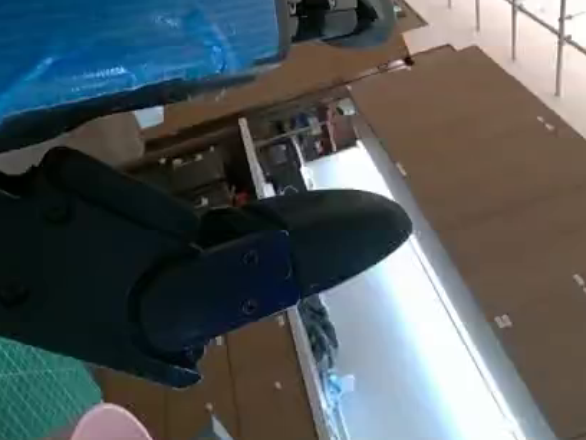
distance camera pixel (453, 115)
3.06m
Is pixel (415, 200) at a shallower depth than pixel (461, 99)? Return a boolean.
true
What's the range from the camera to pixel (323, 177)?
3.29m
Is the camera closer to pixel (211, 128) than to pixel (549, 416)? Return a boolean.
false
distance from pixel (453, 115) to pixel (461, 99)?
0.15m
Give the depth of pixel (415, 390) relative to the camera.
2.39m
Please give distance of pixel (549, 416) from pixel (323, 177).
1.83m
